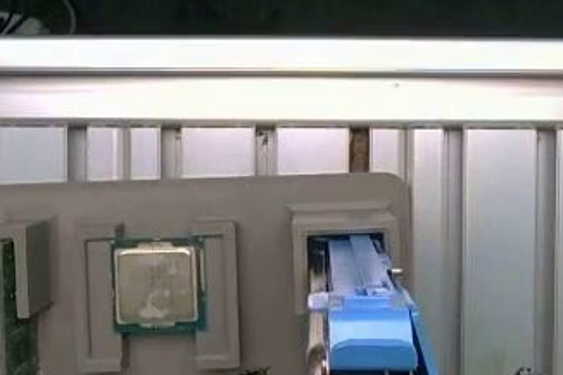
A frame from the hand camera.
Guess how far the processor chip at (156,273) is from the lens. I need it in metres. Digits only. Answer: 0.268
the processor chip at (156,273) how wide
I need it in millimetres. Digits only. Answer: 34
